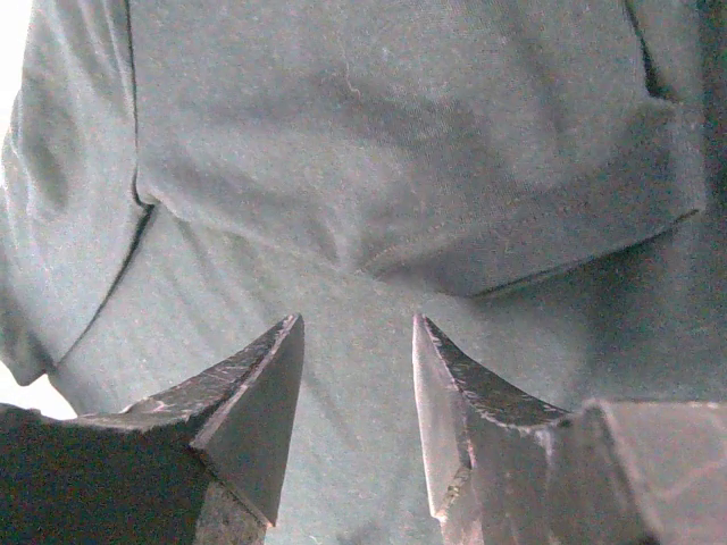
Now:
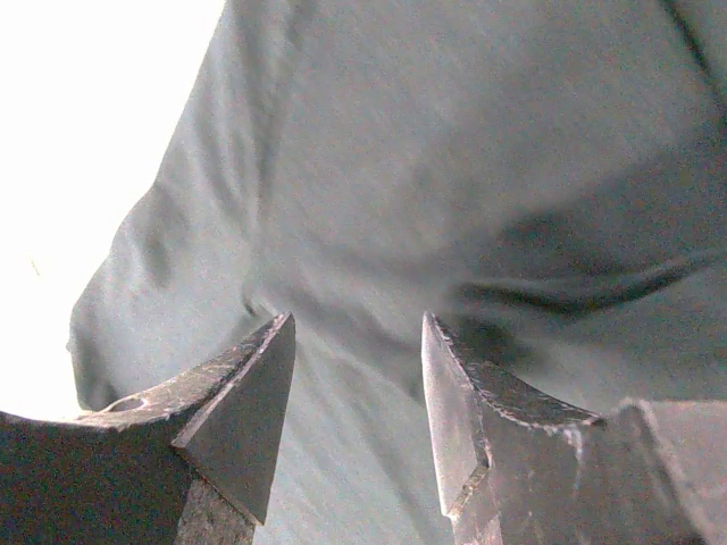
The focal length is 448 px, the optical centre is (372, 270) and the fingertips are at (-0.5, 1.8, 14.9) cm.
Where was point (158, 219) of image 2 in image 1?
[40, 120]
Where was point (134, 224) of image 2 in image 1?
[16, 130]
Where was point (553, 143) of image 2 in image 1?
out of view
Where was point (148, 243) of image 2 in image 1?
[35, 152]
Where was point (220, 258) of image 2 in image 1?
[108, 155]
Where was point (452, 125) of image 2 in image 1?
out of view
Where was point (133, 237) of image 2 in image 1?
[18, 147]
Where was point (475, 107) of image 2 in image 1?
out of view
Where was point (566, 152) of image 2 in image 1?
out of view
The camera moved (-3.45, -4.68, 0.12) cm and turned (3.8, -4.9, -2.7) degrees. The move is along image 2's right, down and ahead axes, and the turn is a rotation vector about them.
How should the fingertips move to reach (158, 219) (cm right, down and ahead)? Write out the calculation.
Match in image 1: (40, 120)
Lens distortion: small
Without the rotation = (40, 120) rotated by (-3.8, 4.9, 2.7) degrees = (108, 146)
Shift in y = 146 − 219 = -73 px
Pixels from centre = 146 − 270 = -124 px
Depth = (focal length × move down − pixels from centre × move ahead) / shift = (448 × (-4.68) − (-124) × 0.12) / (-73) = (-2096.64 − (-14.88)) / (-73) = -2081.76 / (-73) = 28.5 cm
Right of the camera = (x − centre x) × depth / focal length = (158 − 372) × 28.5 / 448 = -13.6 cm
Down from the camera = (y − centre y) × depth / focal length = (219 − 270) × 28.5 / 448 = -3.2 cm
From the fingertips = (right, down, depth) − fingertips = (-13.6, -3.2, 28.5) − (-0.5, 1.8, 14.9) = (-13.1, -5.0, 13.6) cm
Between the fingers? no
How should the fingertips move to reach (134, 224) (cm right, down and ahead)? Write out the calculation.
Match in image 1: (16, 130)
Lens distortion: small
Without the rotation = (16, 130) rotated by (-3.8, 4.9, 2.7) degrees = (86, 155)
Shift in y = 155 − 224 = -69 px
Pixels from centre = 155 − 270 = -115 px
Depth = (focal length × move down − pixels from centre × move ahead) / shift = (448 × (-4.68) − (-115) × 0.12) / (-69) = (-2096.64 − (-13.8)) / (-69) = -2082.84 / (-69) = 30.2 cm
Right of the camera ≈ -16.2 cm
Down from the camera ≈ -3.1 cm
From the fingertips = (right, down, depth) − fingertips = (-16.2, -3.1, 30.2) − (-0.5, 1.8, 14.9) = (-15.7, -4.9, 15.3) cm
Between the fingers? no
